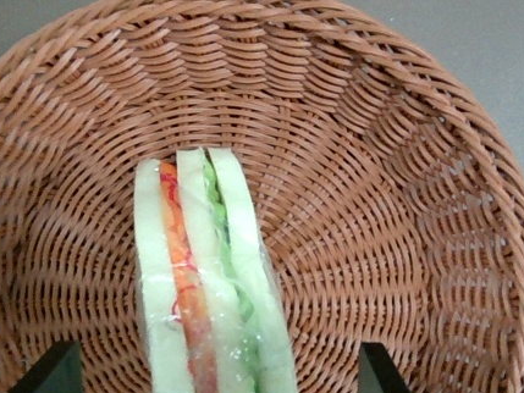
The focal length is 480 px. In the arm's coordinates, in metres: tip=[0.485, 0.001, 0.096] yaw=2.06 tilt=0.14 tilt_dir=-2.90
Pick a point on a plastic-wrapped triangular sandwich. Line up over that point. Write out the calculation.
Plastic-wrapped triangular sandwich: at (219, 331)
Where the gripper would land: (223, 353)
Offset right in the image ≈ -0.001 m
Offset up in the image ≈ 0.007 m
Image right, in the arm's axes = (cos(yaw), sin(yaw)) = (cos(2.06), sin(2.06)) = (-0.470, 0.883)
Image up, in the arm's axes = (-sin(yaw), cos(yaw)) = (-0.883, -0.470)
Move = offset right × image right + offset up × image up = -0.001 × (-0.470, 0.883) + 0.007 × (-0.883, -0.470) = (-0.006, -0.004) m
Target = tip + move = (0.485, 0.001) + (-0.006, -0.004) = (0.479, -0.003) m
Distance to move = √((-0.006)² + (-0.004)²) = 0.007 m
Lined up to begin with (within 0.02 m)? 0.007 < 0.02, so yes
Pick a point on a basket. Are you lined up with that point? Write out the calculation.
Basket: at (440, 208)
Where the gripper would land: (223, 353)
Offset right in the image ≈ 0.105 m
Offset up in the image ≈ 0.046 m
Image right, in the arm's axes = (cos(yaw), sin(yaw)) = (cos(2.06), sin(2.06)) = (-0.470, 0.883)
Image up, in the arm's axes = (-sin(yaw), cos(yaw)) = (-0.883, -0.470)
Move = offset right × image right + offset up × image up = 0.105 × (-0.470, 0.883) + 0.046 × (-0.883, -0.470) = (-0.090, 0.071) m
Target = tip + move = (0.485, 0.001) + (-0.090, 0.071) = (0.395, 0.072) m
Distance to move = √((-0.090)² + 0.071²) = 0.115 m
Lined up (within 0.02 m)? 0.115 ≥ 0.02, so no
